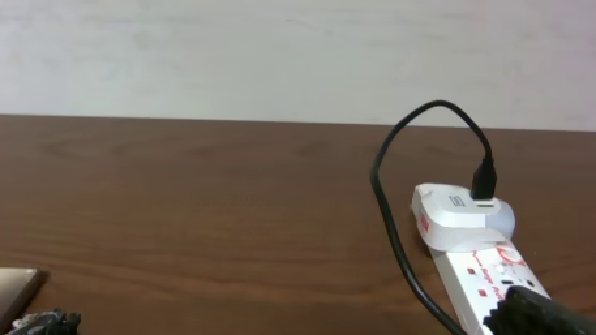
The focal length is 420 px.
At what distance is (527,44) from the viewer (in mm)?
559

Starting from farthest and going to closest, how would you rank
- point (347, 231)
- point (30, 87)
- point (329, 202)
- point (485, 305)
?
point (30, 87)
point (329, 202)
point (347, 231)
point (485, 305)

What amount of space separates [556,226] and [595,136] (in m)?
0.267

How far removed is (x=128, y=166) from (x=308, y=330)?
0.958ft

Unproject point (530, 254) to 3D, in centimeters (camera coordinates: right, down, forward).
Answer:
(20.1, 7.6, 37.5)

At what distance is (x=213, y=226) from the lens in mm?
386

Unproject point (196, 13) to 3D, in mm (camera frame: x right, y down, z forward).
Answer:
(-128, -192, 529)

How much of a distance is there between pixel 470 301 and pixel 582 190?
0.871 ft

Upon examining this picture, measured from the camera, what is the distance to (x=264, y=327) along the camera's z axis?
0.953 ft

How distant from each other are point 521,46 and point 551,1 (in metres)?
0.057

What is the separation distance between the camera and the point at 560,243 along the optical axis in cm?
39.1

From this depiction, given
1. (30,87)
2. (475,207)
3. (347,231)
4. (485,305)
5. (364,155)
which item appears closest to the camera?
(485,305)

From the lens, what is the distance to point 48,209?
39.1cm

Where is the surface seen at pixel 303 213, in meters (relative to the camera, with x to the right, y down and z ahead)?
(0.004, 0.045, 0.413)

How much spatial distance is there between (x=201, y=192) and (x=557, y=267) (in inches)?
12.95

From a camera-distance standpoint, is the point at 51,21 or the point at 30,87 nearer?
the point at 51,21

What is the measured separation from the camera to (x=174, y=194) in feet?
1.399

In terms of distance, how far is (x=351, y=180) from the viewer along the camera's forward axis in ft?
1.541

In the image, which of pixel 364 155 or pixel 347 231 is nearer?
pixel 347 231

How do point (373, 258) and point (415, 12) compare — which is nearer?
point (373, 258)

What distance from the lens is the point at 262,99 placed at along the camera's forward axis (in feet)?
1.912

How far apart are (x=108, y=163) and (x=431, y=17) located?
42.7 centimetres

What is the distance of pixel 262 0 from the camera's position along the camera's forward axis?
52.4 centimetres
